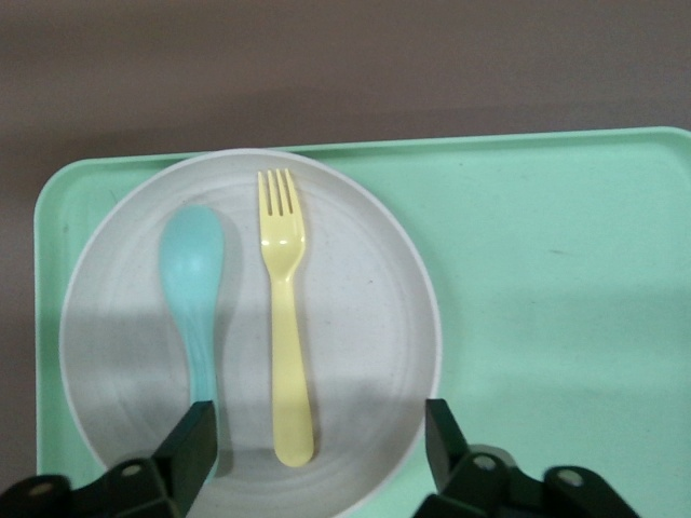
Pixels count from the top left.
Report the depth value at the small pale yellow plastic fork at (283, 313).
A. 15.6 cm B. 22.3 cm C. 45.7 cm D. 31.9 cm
B. 22.3 cm
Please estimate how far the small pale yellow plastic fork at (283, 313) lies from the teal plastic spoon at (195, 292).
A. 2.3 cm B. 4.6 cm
B. 4.6 cm
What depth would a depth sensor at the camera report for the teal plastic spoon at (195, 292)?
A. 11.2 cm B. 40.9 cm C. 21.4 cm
C. 21.4 cm
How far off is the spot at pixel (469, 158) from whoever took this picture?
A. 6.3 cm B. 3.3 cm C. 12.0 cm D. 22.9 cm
D. 22.9 cm
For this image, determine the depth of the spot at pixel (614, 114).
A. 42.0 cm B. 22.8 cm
B. 22.8 cm
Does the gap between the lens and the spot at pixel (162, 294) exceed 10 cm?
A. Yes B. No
A. Yes
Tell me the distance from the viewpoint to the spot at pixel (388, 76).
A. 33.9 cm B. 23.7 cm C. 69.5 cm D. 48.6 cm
B. 23.7 cm
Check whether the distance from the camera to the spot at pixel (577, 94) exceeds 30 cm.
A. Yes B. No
B. No
